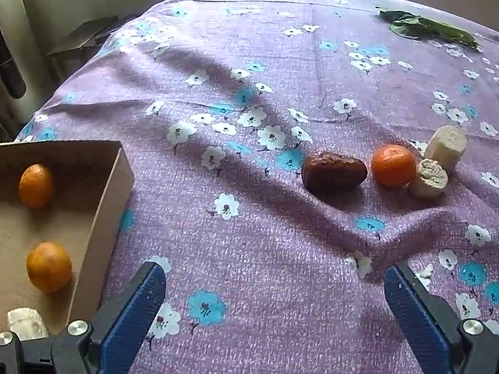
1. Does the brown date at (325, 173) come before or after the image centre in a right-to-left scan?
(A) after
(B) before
(B)
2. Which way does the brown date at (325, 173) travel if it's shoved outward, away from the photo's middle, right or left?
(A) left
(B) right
(B)
